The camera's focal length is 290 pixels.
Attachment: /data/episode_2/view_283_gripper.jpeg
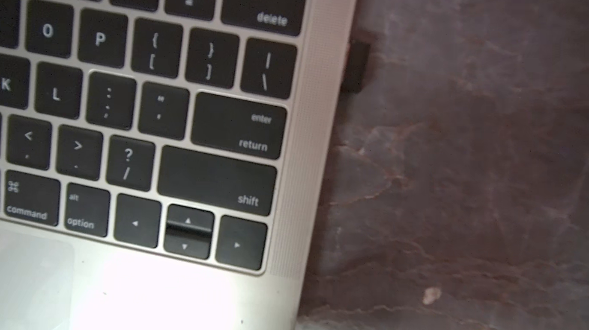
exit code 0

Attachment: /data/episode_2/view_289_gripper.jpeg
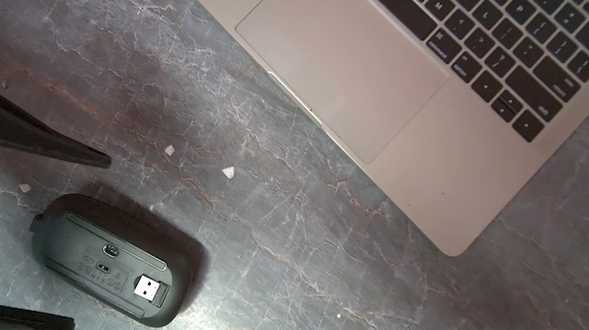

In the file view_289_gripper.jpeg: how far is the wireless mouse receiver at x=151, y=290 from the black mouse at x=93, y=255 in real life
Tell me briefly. About 4.4 centimeters.
